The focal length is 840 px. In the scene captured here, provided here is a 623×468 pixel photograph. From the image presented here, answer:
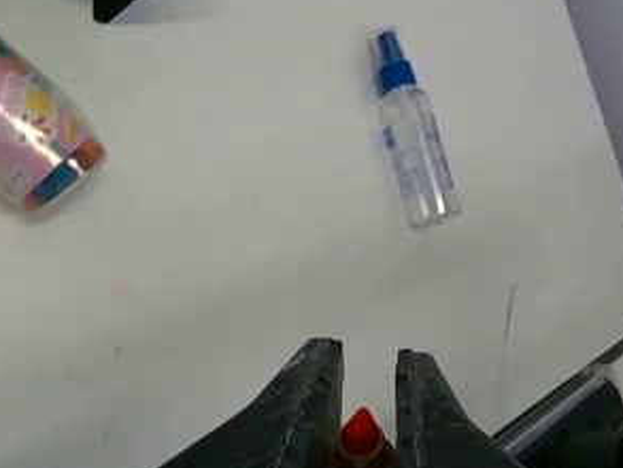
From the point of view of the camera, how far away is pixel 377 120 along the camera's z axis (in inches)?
21.78

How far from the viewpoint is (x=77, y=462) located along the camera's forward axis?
378 millimetres

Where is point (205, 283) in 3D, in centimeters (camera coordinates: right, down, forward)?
(-5.4, 2.6, 44.1)

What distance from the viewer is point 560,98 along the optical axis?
2.334ft

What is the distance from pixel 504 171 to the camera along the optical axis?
0.634m

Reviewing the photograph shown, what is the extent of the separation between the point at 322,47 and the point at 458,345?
214 millimetres

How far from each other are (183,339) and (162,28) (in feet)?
0.549

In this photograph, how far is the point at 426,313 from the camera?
54.1 centimetres

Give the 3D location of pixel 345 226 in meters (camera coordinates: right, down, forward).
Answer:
(0.022, -0.004, 0.513)

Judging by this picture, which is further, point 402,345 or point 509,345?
point 509,345

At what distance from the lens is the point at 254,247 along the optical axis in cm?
46.6

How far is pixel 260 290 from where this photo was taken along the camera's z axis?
462 millimetres

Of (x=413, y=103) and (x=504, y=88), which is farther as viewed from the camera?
(x=504, y=88)

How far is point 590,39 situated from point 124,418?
0.597 meters

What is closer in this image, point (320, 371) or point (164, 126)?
point (320, 371)

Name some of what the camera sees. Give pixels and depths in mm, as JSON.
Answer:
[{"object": "bottle", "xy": [415, 143], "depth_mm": 544}]

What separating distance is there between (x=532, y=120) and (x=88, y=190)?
15.54 inches

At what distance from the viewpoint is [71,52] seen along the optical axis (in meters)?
0.424
